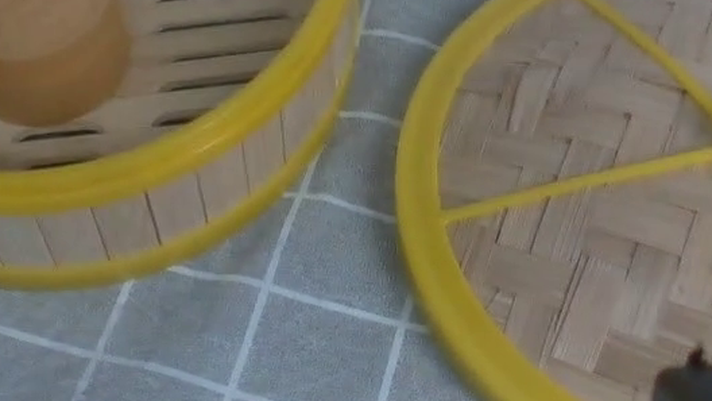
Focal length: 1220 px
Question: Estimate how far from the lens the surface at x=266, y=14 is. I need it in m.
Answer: Close to 0.463 m.

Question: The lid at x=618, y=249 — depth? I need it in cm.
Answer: 40.4 cm from the camera.

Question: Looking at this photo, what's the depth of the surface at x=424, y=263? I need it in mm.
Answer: The camera is 415 mm from the surface at x=424, y=263.

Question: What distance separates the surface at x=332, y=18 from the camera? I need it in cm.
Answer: The surface at x=332, y=18 sits about 41.3 cm away.

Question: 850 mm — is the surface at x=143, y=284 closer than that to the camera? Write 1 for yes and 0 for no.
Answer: 1

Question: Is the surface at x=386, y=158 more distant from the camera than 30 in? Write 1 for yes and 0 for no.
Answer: 0

